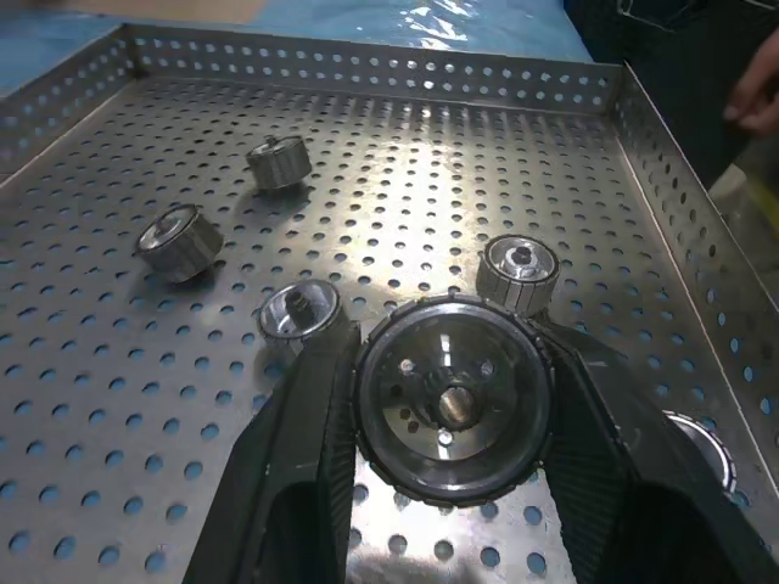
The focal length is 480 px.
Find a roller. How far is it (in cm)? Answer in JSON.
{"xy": [453, 402], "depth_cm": 8.8}
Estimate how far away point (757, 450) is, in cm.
18.0
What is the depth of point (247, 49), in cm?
40.0
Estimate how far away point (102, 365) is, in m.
0.20
